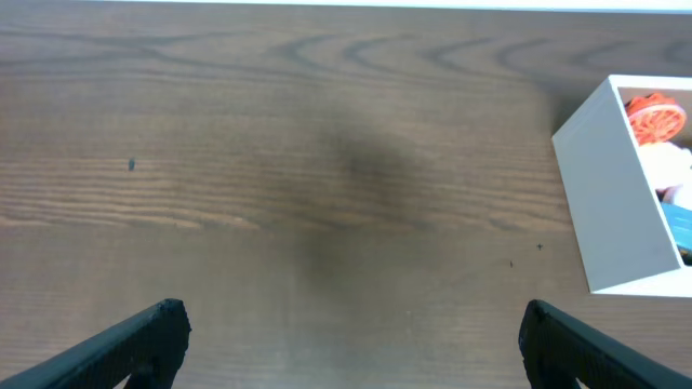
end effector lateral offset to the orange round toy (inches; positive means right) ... +11.8
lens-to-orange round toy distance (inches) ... 13.3
